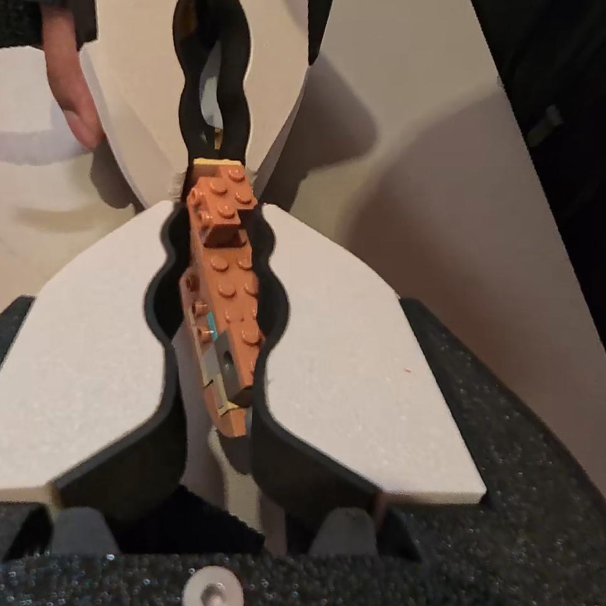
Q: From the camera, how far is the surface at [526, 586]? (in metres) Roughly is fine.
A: 0.06 m.
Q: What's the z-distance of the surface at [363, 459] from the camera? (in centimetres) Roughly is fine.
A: 7 cm.
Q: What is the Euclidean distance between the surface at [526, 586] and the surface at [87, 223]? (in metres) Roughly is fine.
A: 0.18 m.
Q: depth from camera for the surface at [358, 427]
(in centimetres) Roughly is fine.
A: 7 cm.
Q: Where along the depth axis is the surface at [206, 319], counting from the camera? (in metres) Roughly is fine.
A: 0.14 m.
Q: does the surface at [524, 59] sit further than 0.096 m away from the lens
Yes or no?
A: Yes.
